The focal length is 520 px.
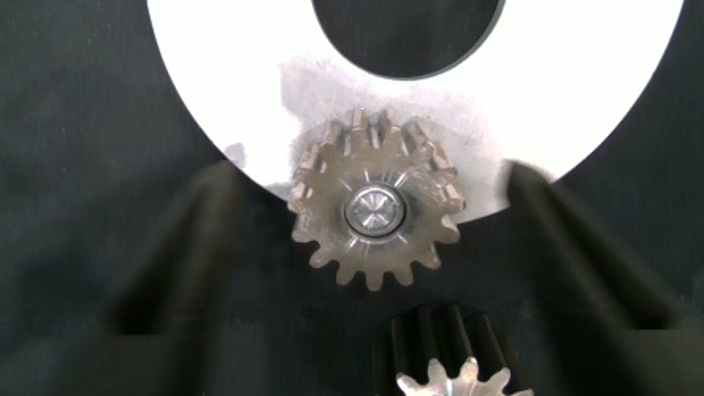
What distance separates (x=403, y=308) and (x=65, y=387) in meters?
0.118

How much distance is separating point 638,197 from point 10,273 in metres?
0.204

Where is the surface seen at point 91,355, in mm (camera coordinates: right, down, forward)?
(-38, 23, 73)

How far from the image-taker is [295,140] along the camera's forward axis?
0.482 ft

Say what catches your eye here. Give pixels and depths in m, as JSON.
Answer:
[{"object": "smaller gear", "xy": [374, 211], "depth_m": 0.114}, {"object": "white disc", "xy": [221, 57], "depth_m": 0.139}]

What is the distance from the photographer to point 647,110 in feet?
0.485

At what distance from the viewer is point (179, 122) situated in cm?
15.1

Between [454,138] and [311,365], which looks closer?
[454,138]

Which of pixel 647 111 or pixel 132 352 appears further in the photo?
pixel 647 111

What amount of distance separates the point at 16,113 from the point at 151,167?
4.4 cm

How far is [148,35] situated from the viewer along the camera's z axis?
0.143m

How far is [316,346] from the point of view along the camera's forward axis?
0.580 ft

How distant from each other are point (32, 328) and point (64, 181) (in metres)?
0.060

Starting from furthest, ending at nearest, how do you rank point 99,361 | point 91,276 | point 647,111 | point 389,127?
point 91,276 → point 647,111 → point 389,127 → point 99,361

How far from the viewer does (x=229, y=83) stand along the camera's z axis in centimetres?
14.1

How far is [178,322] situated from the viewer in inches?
3.02

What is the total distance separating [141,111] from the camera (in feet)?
0.493

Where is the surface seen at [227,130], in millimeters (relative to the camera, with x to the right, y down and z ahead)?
(-36, -19, 145)
